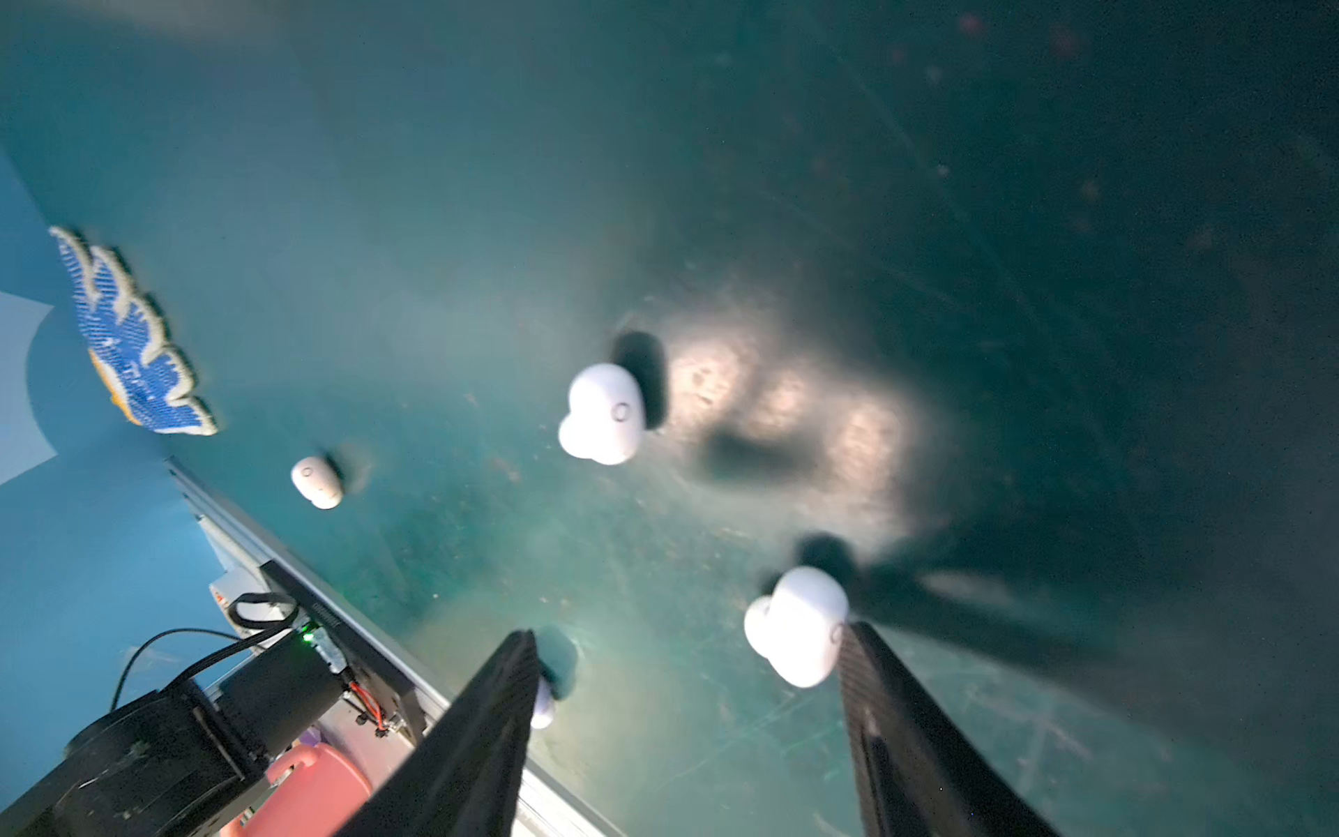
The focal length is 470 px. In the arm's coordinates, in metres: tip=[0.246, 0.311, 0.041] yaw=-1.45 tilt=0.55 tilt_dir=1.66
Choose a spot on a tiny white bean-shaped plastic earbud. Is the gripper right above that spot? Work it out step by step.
Tiny white bean-shaped plastic earbud: at (314, 475)
Where the gripper would land: (727, 556)
Error right in the image ≈ -0.213 m
Error up in the image ≈ -0.051 m, ignoring height (the point only appears above the landing spot because of the viewpoint)
Image right, in the arm's axes = (cos(yaw), sin(yaw)) = (cos(-1.45), sin(-1.45)) = (0.121, -0.993)
Image up, in the arm's axes = (-sin(yaw), cos(yaw)) = (0.993, 0.121)
Move = error right * image right + error up * image up = -0.213 * (0.121, -0.993) + (-0.051) * (0.993, 0.121) = (-0.076, 0.205) m
New position = tip + move = (0.246, 0.311) + (-0.076, 0.205) = (0.170, 0.516) m
Distance to move = sqrt((-0.076)^2 + 0.205^2) = 0.219 m
Lined up (within 0.02 m)? 0.219 >= 0.02, so no
